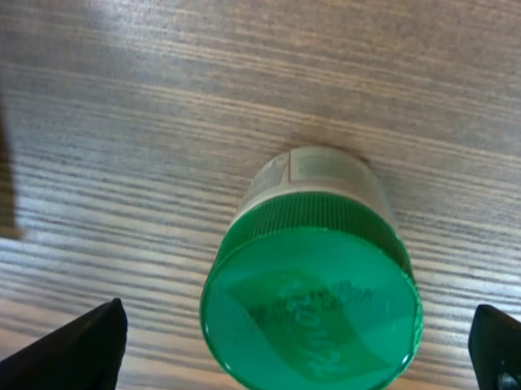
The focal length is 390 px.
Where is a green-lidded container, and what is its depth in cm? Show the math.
Pixel: (313, 318)
Opposite edges: (210, 271), (411, 271)
Size in pixels = 411 - 210 = 201 px
Physical size ≈ 5.5 cm
Distance = focal length × physical size / size in pixels = 390 × 5.5 / 201 = 10.7 cm
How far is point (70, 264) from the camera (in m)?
0.214
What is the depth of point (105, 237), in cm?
20.6
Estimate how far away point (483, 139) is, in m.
0.174
